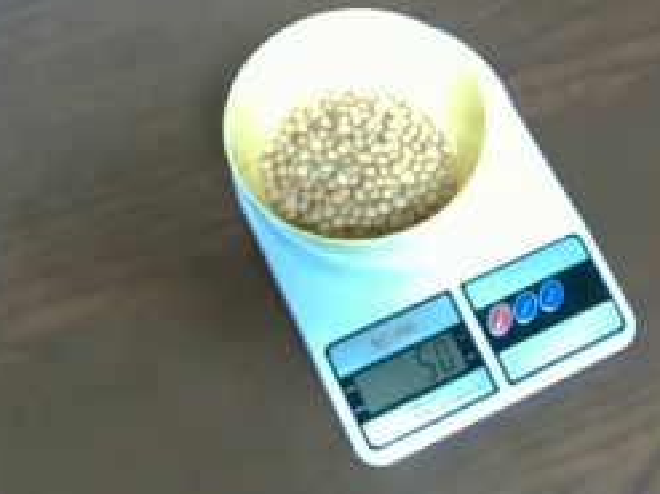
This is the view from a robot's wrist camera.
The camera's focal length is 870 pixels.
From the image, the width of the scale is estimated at 15 centimeters.
